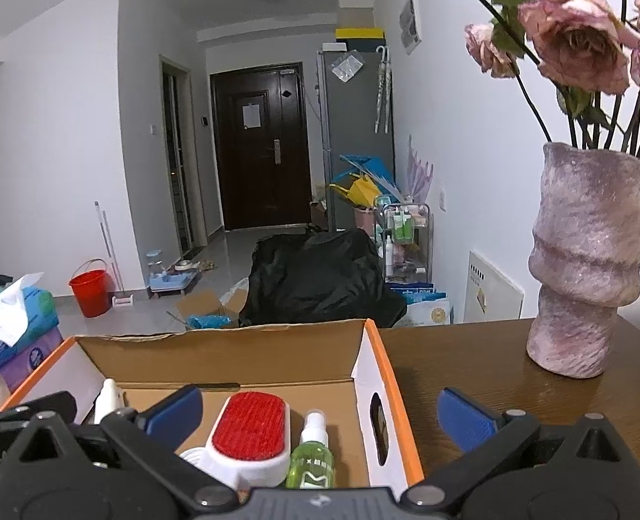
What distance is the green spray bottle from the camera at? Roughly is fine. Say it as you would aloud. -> Twenty-two centimetres
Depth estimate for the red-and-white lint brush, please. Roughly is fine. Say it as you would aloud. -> Twenty-one centimetres
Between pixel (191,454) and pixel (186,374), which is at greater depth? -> Pixel (186,374)
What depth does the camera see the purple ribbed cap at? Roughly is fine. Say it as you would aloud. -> Not found
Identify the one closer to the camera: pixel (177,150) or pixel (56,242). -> Pixel (56,242)
